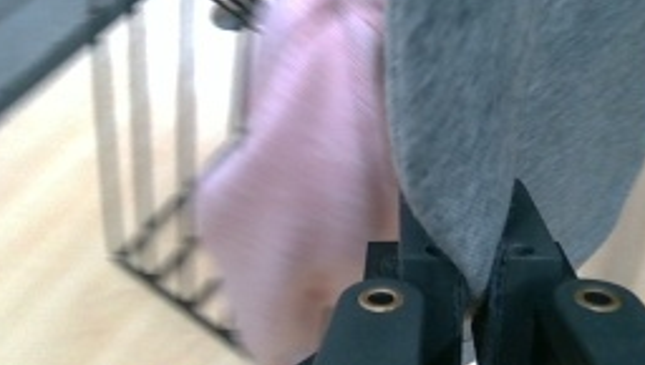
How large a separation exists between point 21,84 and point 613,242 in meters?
1.374

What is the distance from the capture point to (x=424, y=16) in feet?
0.215

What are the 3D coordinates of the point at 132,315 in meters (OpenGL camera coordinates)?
(-0.110, -0.079, -0.340)

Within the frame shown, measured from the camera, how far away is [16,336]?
0.346 meters

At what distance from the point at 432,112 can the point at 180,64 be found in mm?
413

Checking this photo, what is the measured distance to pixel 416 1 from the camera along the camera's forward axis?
0.065 metres

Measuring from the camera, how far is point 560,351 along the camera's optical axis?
6.5cm

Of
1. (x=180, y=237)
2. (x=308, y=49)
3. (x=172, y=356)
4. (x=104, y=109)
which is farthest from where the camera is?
(x=104, y=109)

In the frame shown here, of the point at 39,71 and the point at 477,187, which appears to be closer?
the point at 477,187

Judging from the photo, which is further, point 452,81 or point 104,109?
point 104,109

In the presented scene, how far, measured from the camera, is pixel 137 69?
459 mm

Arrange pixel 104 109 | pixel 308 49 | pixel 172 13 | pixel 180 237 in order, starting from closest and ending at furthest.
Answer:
1. pixel 308 49
2. pixel 180 237
3. pixel 104 109
4. pixel 172 13

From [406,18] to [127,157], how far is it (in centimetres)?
37.3

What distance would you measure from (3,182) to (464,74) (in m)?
0.419

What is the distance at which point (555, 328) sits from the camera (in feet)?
0.218

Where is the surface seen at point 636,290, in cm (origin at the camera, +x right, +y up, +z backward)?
(18.0, -6.3, -29.2)

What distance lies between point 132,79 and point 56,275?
16.6 centimetres

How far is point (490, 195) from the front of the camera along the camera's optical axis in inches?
3.16

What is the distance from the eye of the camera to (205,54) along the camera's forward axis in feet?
1.500

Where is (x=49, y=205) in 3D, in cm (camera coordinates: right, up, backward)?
(-18.1, -1.5, -39.7)

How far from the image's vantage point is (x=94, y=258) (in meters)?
0.367

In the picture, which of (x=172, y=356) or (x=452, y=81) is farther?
(x=172, y=356)

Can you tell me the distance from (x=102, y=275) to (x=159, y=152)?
95 mm
